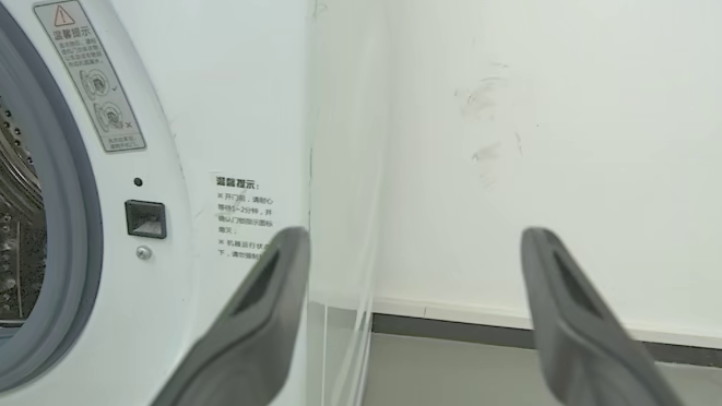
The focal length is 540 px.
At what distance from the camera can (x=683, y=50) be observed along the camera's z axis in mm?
813

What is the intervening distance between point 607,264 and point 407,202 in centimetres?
38.5

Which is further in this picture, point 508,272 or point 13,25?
point 508,272

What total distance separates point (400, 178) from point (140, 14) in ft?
2.381

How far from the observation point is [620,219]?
3.020 ft

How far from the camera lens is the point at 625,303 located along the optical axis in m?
0.971

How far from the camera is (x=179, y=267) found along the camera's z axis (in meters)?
0.336

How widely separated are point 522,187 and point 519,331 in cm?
28.6

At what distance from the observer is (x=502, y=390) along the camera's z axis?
3.004 ft

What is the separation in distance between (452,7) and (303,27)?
0.665m

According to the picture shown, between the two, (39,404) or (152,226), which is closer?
(152,226)

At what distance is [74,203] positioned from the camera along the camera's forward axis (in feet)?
1.081

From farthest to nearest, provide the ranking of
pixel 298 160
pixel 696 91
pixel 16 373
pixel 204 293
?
pixel 696 91 > pixel 16 373 > pixel 204 293 > pixel 298 160

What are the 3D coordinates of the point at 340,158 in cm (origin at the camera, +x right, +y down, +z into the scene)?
(-1.5, -3.0, 37.7)

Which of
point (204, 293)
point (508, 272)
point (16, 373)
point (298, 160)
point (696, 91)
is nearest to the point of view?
point (298, 160)

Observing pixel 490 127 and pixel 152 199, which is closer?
pixel 152 199

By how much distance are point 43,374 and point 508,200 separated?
0.749 metres

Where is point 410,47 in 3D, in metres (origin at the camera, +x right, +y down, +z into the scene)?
(0.080, -0.256, 0.889)

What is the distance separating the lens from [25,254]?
71.7cm

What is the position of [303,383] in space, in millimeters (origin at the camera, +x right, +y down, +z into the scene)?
(-36, 111, 331)

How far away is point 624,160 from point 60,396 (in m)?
0.852

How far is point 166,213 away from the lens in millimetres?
325

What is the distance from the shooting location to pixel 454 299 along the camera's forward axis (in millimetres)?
1032
